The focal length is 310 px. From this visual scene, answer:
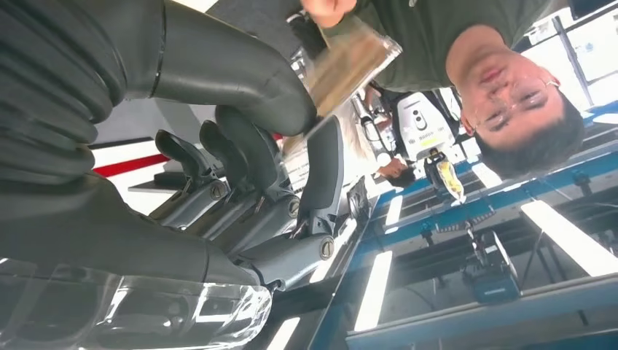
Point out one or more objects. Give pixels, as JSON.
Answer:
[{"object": "card", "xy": [347, 65]}]

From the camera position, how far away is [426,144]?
170.6 cm
